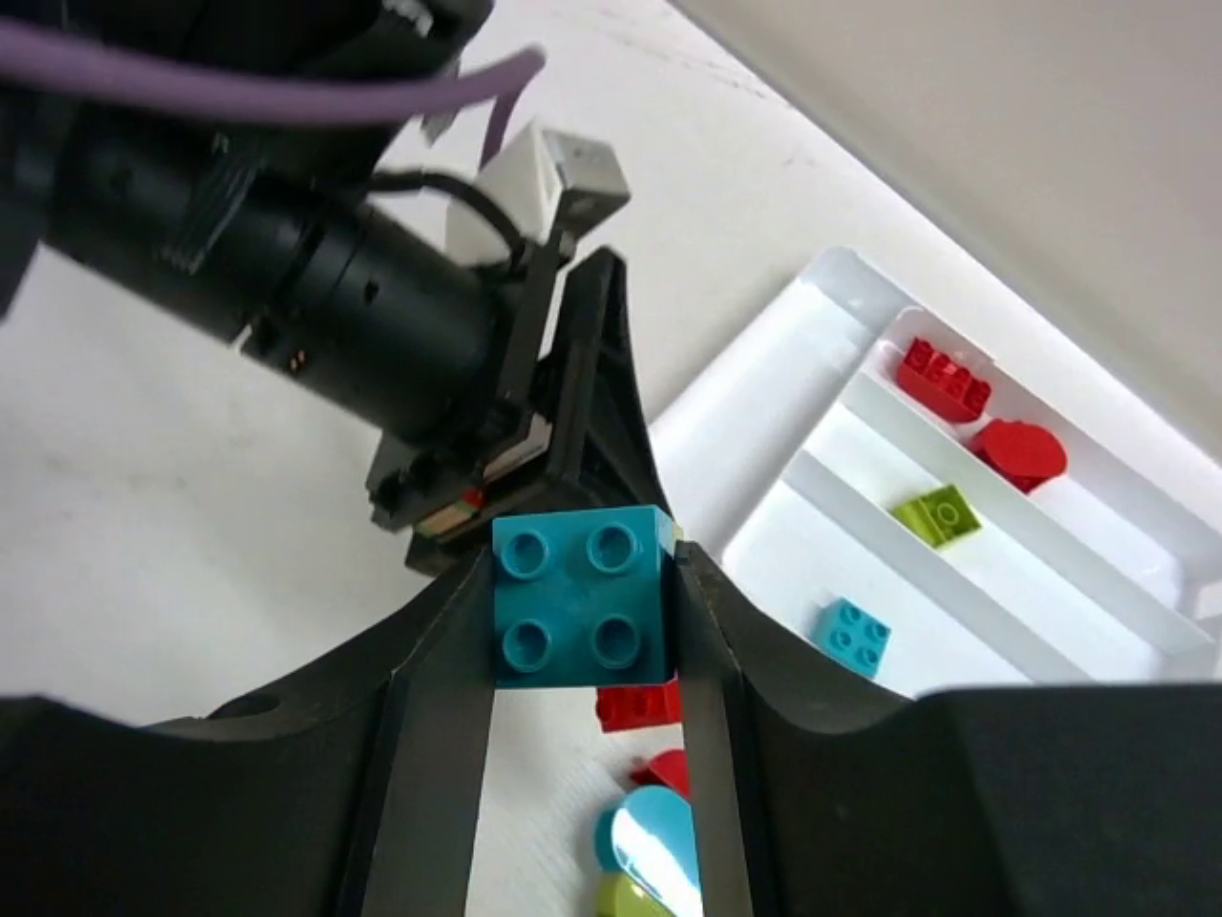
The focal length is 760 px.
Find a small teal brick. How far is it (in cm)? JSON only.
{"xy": [579, 574], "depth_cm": 13.3}
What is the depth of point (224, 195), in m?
0.174
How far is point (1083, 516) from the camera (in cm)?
49.9
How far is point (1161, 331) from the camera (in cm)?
56.9
